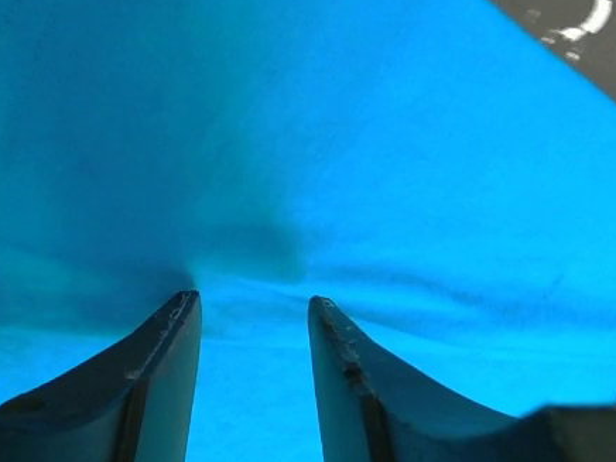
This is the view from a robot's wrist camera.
### So how far is the surface at (x=240, y=225) from the surface at (x=577, y=137), in mm? Leave out the unit.
129

### Can you tell how far the surface at (x=187, y=349) is from the camera, in mm? Leave out the unit.
123

### The surface at (x=577, y=137) — depth, in mm? Leave out the unit.
202

### I want the depth gap: how far behind the surface at (x=242, y=321) is the surface at (x=270, y=444), in mm? Leave out the unit.
45

### What distance separates the surface at (x=372, y=55) from the camera, in mm? Leave out the unit.
140

### How far does the camera sit from the surface at (x=240, y=225), in mm? Leave out the unit.
147

### At what distance from the camera does the surface at (x=228, y=166) appear, in mm? Leave out the unit.
137

